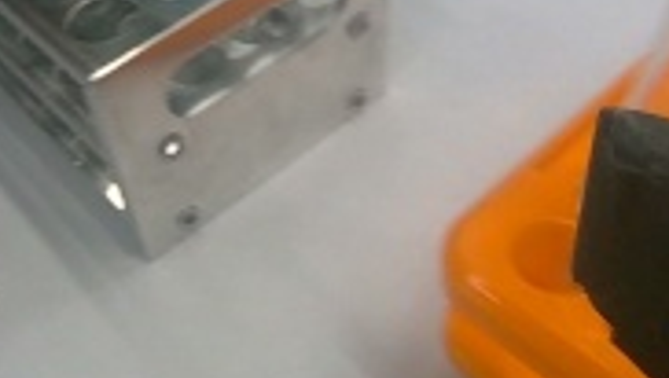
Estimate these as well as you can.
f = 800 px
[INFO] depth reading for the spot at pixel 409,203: 24.7 cm
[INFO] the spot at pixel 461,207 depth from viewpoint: 24.5 cm
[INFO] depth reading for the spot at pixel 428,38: 29.5 cm
